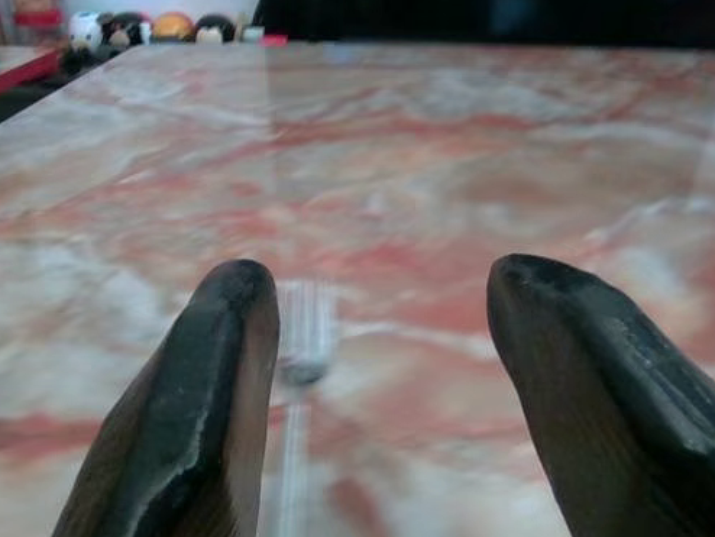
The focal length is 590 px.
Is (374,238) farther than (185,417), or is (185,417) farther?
(374,238)

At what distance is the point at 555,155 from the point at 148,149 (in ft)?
1.082

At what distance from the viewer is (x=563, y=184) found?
0.417m

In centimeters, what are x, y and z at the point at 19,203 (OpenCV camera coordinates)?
(-23.0, -4.4, 37.7)

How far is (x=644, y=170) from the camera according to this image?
444 mm

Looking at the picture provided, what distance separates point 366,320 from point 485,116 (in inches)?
13.46

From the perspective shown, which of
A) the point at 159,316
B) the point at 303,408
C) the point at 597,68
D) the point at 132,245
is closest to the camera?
the point at 303,408

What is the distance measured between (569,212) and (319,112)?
271 millimetres

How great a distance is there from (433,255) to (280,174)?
151 millimetres

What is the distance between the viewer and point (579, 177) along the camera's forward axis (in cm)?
42.8

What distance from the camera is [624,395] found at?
0.065 m

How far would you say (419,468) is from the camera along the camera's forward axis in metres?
0.208

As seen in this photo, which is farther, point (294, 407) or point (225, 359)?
point (294, 407)

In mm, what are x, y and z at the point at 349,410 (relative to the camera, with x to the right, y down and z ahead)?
(-3, 55, 229)

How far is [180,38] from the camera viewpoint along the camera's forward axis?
4.317 ft

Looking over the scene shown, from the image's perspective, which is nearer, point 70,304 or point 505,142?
point 70,304

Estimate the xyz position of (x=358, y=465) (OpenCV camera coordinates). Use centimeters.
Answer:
(0.0, 6.9, 20.8)

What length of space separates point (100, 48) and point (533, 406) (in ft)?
4.769

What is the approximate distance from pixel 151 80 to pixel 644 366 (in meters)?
0.692

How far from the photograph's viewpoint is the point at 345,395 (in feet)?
0.774

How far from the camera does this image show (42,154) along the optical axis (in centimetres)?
45.3

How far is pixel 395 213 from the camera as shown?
37.3 centimetres

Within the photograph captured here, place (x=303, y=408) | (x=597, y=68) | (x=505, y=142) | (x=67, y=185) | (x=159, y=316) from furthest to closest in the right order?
(x=597, y=68)
(x=505, y=142)
(x=67, y=185)
(x=159, y=316)
(x=303, y=408)
